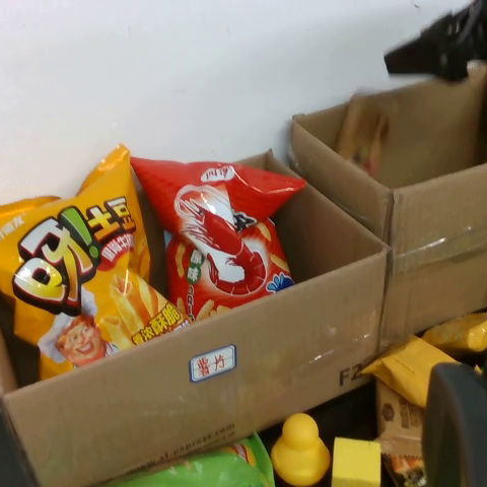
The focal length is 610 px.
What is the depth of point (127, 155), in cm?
57.2
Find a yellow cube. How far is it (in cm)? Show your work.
Pixel: (356, 459)
Edges: (333, 462), (380, 462)
Apparent span = 380 − 333 = 47 px
Actual span ≈ 3.7 cm
Depth = focal length × actual span / apparent span = 610 × 3.7 / 47 = 48.0 cm
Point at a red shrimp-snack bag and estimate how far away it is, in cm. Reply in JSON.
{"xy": [226, 261], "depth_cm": 55.9}
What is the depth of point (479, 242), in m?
0.58
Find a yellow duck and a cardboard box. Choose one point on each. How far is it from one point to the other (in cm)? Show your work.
Yellow duck: at (300, 457), depth ≈ 50.2 cm
Cardboard box: at (470, 227), depth ≈ 55.9 cm
Offset in the image plane ≈ 24.8 cm
Depth offset = 55.9 − 50.2 = 5.7 cm
Straight-line distance = √(offset in the image plane² + depth offset²) = √(24.8² + 5.7²) = 25.4 cm
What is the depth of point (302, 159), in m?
0.65
